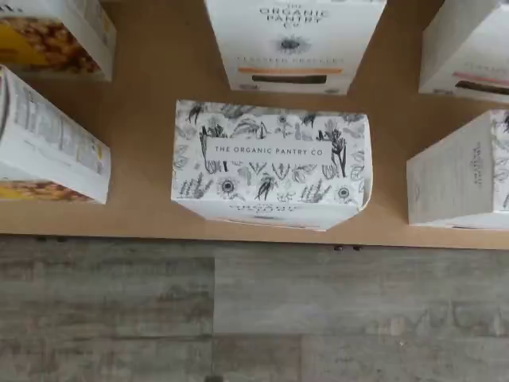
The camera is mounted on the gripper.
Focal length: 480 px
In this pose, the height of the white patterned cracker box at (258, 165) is 19cm.
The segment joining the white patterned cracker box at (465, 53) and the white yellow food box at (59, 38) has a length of 33cm.
